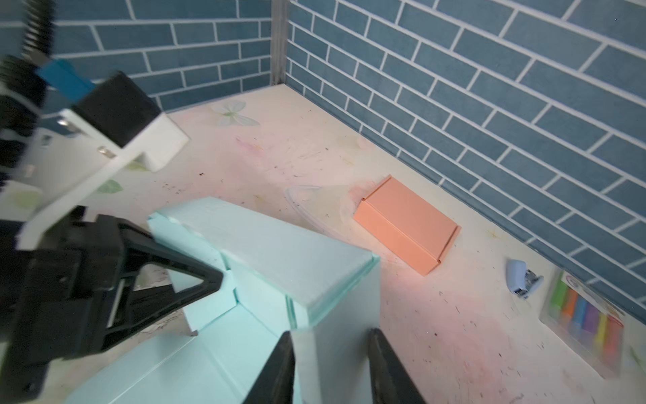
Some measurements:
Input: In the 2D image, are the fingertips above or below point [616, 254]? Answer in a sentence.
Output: The fingertips appear below point [616, 254] in the 2D image.
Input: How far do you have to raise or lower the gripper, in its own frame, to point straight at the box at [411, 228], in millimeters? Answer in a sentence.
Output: The TCP, moving up or down in gripper coordinates to center on the box at [411, 228], needs to go 102 mm down.
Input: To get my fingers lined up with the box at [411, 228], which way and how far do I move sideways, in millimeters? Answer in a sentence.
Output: The side offset from the fingertips to the box at [411, 228] works out to 139 mm right.
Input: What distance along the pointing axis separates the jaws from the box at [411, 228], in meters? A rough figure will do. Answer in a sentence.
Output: Counting only the direction the gripper points, the box at [411, 228] is ahead of the jaw tips by 0.26 m.
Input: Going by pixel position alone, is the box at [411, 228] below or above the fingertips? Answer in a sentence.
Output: In the frame, the box at [411, 228] is above the fingertips.
